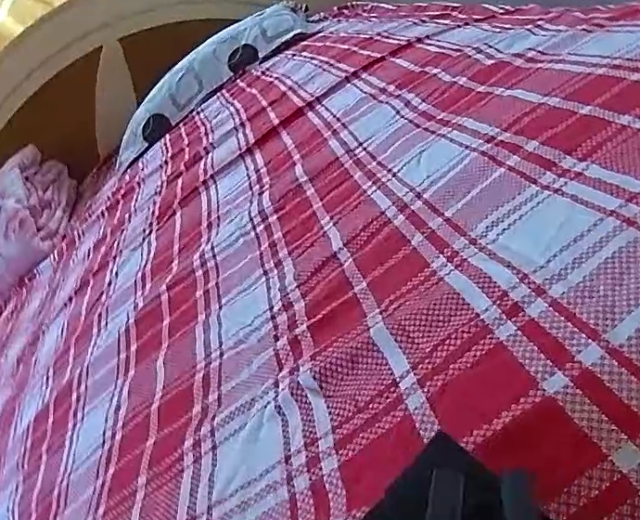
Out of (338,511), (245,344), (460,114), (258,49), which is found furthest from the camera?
(258,49)

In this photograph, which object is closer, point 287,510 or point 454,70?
point 287,510

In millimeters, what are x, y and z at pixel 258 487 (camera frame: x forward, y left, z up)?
(225, 29, -93)

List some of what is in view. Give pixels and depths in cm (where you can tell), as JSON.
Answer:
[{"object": "headboard", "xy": [54, 93], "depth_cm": 161.1}, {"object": "black pants", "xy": [441, 463]}]

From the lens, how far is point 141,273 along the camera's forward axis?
2.119 feet

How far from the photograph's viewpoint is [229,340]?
0.390 m

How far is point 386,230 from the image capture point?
0.352 m

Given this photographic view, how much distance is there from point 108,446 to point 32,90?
157.7 centimetres

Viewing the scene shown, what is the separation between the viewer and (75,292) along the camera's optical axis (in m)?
0.800

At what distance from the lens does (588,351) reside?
0.164 metres

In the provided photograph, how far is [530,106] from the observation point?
0.358 meters

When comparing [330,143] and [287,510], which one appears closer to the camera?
[287,510]

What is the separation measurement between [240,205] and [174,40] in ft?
4.179

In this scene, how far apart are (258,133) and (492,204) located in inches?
21.90

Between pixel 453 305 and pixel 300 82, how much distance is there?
747 mm

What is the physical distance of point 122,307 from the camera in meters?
0.602

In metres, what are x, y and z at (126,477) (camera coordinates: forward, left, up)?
(0.327, 0.128, -0.128)

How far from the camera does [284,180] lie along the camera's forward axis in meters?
0.566
